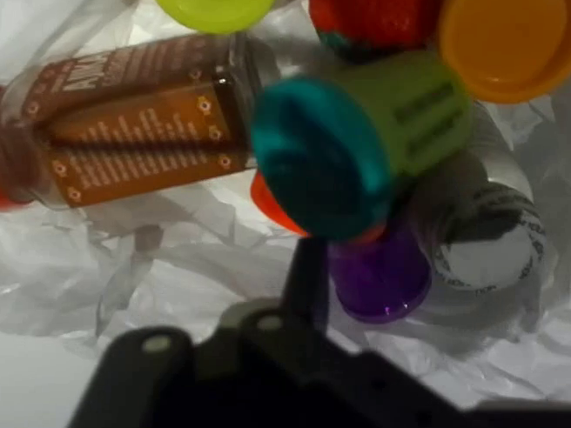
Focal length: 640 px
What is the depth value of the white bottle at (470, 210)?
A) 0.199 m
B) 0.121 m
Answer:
A
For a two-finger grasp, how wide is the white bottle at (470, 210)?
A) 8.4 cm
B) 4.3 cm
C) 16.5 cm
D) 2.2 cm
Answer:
B
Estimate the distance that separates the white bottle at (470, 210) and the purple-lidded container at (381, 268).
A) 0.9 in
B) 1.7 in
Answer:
B
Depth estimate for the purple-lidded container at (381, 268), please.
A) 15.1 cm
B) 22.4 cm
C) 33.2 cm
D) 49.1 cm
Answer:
B
